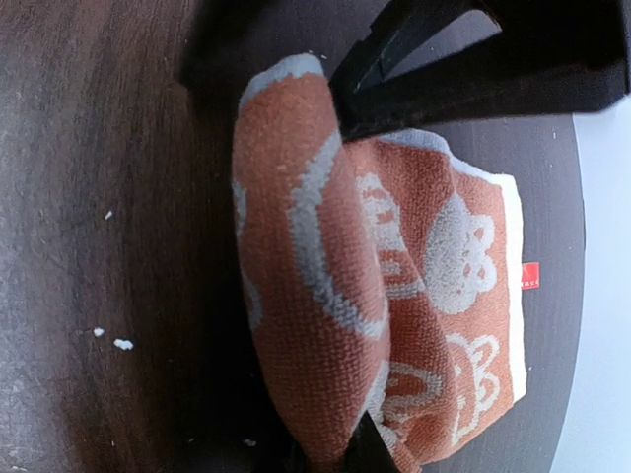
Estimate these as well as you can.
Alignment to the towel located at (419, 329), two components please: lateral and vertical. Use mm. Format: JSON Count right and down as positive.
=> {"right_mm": 29, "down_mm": -20}
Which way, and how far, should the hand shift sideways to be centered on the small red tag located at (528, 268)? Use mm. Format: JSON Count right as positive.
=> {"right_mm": 160}
